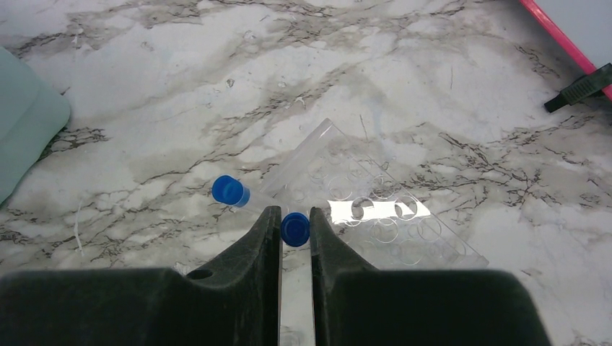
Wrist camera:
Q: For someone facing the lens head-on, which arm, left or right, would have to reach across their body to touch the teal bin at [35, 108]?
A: left
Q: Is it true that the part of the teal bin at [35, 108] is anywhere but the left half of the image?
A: no
